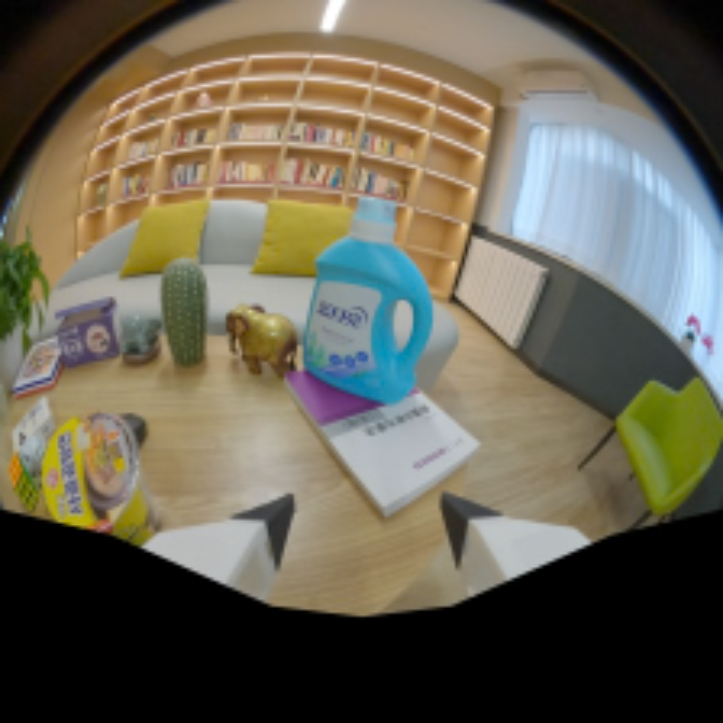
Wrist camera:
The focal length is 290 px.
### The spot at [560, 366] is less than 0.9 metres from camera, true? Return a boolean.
False

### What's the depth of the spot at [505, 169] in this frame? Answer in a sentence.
From the look of it, the spot at [505, 169] is 1.99 metres from the camera.

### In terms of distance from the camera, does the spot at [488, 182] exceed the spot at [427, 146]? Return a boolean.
True

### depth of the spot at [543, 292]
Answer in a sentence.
The distance between the lens and the spot at [543, 292] is 1.66 metres.

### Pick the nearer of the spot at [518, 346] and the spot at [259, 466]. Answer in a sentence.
Of the spot at [518, 346] and the spot at [259, 466], the shallower in depth is the spot at [259, 466].

